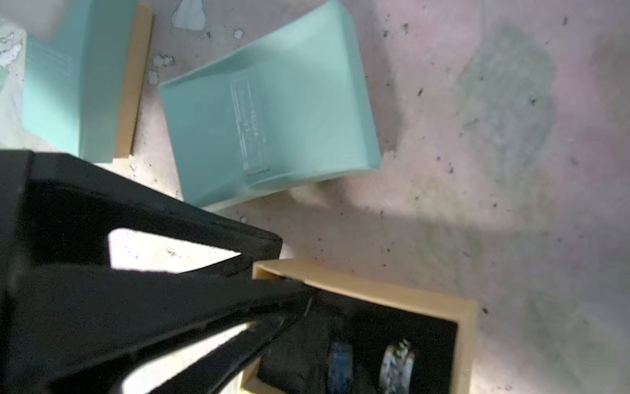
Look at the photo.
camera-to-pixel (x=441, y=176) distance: 5 inches
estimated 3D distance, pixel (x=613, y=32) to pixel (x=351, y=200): 4 inches
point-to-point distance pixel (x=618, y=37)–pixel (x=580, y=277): 3 inches
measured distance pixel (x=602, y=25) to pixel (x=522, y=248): 3 inches
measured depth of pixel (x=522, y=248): 4 inches
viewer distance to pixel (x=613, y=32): 4 inches
